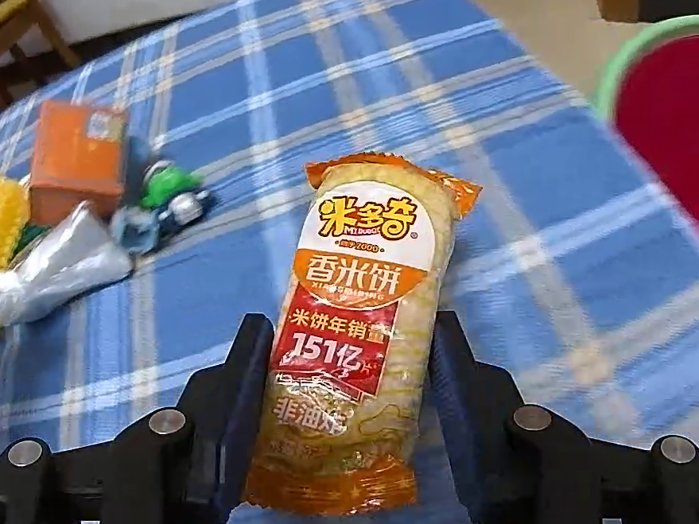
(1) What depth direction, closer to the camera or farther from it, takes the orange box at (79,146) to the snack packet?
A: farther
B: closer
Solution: B
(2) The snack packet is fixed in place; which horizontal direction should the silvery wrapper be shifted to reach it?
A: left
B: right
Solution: B
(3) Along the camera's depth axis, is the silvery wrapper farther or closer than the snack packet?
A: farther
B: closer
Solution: A
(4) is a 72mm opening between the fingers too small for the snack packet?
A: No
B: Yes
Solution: A
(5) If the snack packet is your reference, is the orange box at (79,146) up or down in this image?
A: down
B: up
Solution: B
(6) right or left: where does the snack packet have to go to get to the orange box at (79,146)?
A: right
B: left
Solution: B
